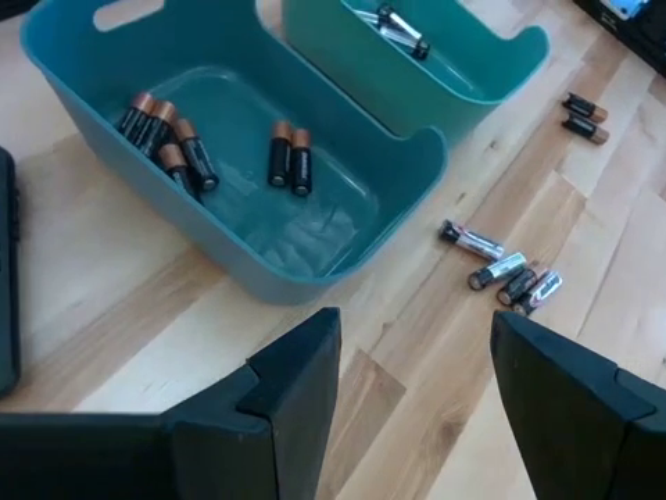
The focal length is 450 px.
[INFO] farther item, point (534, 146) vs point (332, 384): point (534, 146)
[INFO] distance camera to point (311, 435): 8cm
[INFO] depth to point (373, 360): 28cm
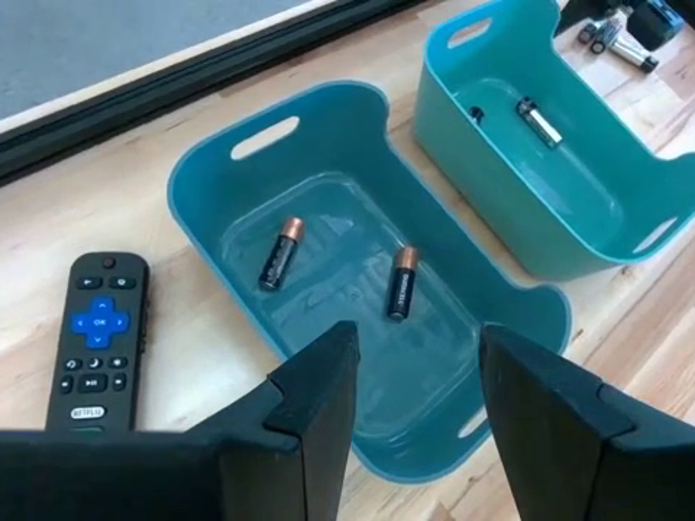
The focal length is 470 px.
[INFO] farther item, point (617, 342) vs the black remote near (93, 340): point (617, 342)
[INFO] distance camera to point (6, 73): 129cm
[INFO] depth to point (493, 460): 29cm
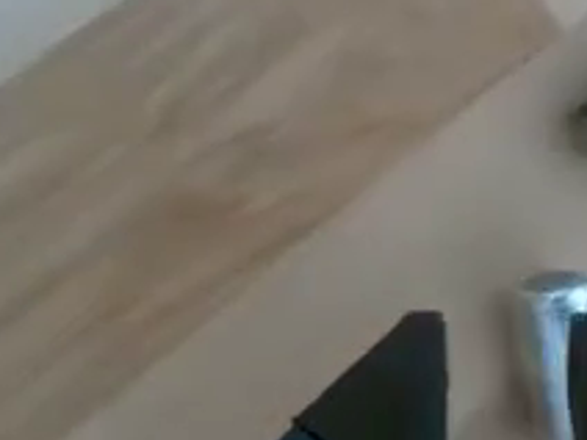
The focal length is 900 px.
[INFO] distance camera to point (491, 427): 16cm
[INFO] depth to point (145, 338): 14cm
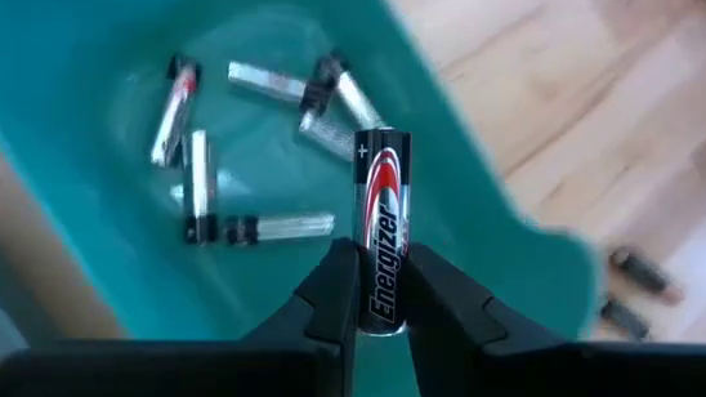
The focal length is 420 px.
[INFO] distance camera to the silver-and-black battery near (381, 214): 9cm
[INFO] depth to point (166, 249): 18cm
